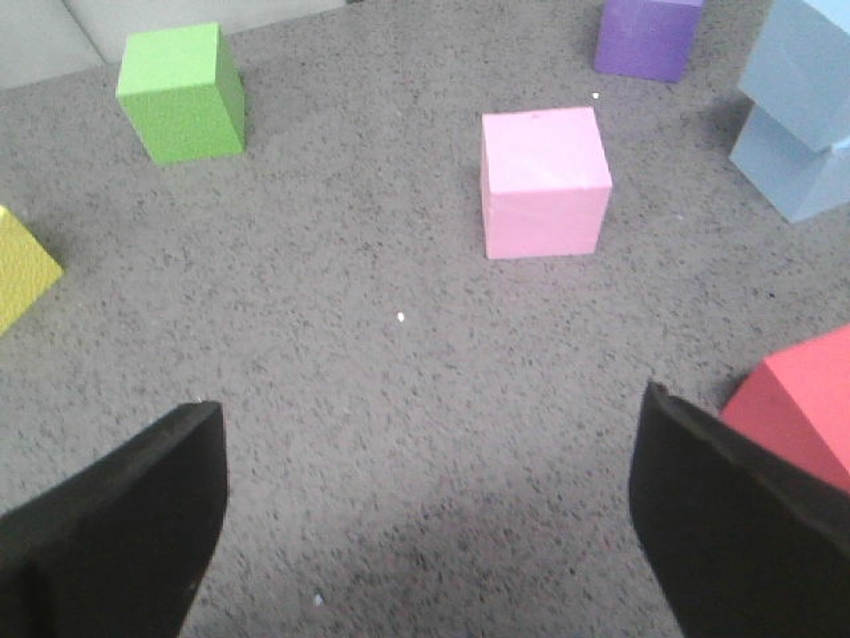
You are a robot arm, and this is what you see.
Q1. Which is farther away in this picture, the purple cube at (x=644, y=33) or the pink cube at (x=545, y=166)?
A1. The purple cube is further.

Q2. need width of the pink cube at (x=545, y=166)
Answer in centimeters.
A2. I'd put it at 6.5 centimeters.

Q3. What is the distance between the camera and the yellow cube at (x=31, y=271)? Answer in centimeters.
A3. Its depth is about 37.6 centimeters.

